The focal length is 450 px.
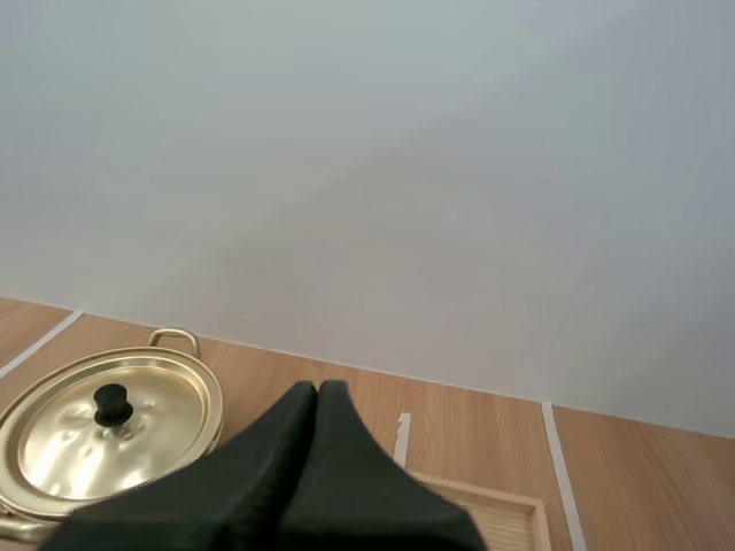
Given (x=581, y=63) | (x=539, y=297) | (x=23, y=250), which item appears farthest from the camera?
(x=23, y=250)

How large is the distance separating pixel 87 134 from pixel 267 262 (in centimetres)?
22.6

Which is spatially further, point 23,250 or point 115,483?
point 23,250

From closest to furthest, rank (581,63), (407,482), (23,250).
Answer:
(407,482)
(581,63)
(23,250)

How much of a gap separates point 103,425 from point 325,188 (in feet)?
0.927

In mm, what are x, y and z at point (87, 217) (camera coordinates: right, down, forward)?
(-331, -73, 516)

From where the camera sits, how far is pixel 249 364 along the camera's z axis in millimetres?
544

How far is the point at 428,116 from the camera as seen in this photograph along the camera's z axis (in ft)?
1.292

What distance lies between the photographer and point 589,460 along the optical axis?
0.465 meters

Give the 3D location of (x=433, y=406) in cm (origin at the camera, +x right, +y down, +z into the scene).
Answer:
(7.2, 14.6, 51.1)

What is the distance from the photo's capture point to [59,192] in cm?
50.5

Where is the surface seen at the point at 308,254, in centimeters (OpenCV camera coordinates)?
(-6.8, -2.8, 48.9)

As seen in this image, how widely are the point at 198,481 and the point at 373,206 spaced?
400mm

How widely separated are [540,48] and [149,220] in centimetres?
43.1

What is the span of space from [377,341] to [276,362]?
130 mm

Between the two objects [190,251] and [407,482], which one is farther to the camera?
[190,251]

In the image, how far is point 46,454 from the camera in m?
0.334

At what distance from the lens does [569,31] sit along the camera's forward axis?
0.344 meters

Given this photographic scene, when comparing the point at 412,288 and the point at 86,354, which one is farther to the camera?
the point at 86,354

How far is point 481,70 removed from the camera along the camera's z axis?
36.9 cm

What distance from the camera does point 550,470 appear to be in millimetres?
451

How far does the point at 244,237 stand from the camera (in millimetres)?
492

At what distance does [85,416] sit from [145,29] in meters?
0.340
